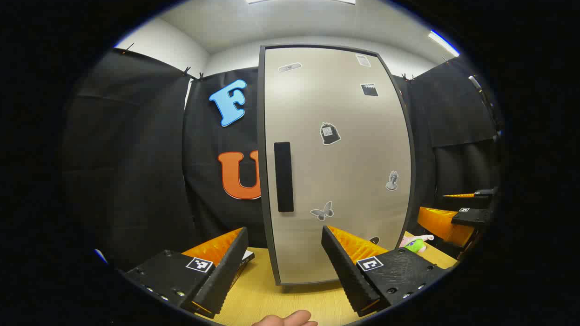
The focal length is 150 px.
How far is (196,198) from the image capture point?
0.755 m

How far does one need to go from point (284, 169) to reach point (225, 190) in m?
0.640

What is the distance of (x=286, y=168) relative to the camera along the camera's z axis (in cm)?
26.8

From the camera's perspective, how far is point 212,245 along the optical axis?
9.1 centimetres

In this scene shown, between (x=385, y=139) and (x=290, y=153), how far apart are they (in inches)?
8.86

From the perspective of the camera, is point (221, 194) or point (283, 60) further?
point (221, 194)

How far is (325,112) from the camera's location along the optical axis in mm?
294

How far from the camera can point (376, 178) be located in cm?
29.0

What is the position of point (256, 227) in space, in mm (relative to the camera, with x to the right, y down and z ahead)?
(-191, 424, 771)

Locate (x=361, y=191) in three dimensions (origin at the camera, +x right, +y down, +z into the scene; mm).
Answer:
(155, 69, 289)

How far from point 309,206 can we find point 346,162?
0.127 meters

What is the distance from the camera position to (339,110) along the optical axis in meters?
0.294

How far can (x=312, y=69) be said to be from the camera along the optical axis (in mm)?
298

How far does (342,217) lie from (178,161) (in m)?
0.852

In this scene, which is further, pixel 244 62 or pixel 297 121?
pixel 244 62

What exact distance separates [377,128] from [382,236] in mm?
307

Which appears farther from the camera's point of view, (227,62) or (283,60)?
(227,62)

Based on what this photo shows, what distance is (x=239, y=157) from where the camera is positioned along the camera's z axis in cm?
79.8

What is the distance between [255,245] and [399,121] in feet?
3.208

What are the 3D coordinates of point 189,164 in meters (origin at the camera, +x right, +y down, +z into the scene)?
(-0.602, 0.008, 0.745)

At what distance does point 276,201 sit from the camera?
289 mm
